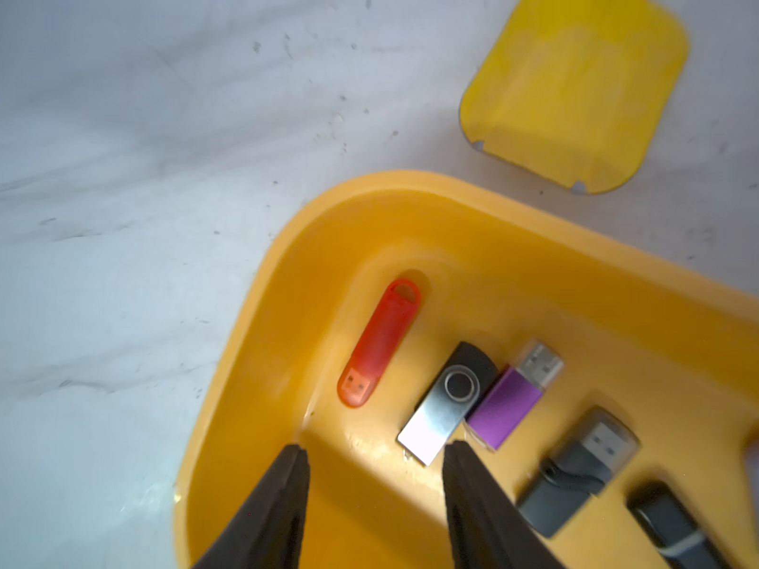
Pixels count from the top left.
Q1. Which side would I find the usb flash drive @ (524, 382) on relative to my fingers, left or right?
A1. Easy: right.

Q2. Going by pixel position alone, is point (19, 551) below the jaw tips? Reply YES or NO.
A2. YES.

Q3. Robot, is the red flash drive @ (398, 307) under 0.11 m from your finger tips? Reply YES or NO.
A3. YES.

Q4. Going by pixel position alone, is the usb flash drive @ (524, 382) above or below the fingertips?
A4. In the image, the usb flash drive @ (524, 382) is above the fingertips.

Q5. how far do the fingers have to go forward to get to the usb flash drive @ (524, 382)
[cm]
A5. 3.9 cm more.

